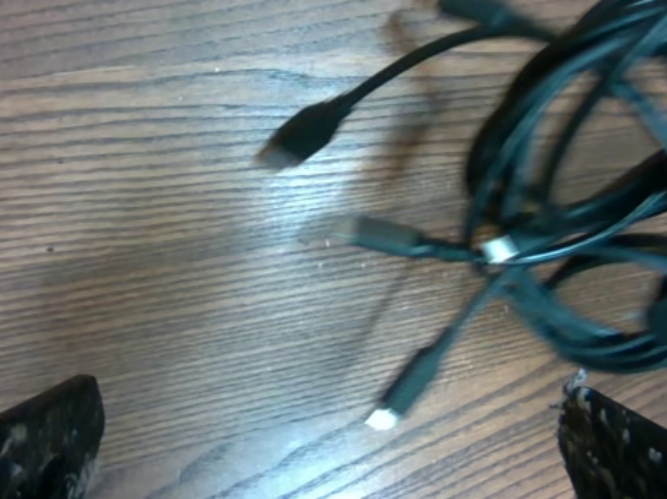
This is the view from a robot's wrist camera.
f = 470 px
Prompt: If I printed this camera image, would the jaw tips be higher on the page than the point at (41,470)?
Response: Yes.

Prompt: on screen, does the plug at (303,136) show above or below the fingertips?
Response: Above.

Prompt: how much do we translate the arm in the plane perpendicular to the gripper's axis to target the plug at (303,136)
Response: 2 centimeters left / 2 centimeters up.

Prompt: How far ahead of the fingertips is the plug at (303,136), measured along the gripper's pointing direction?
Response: ~14 centimeters.

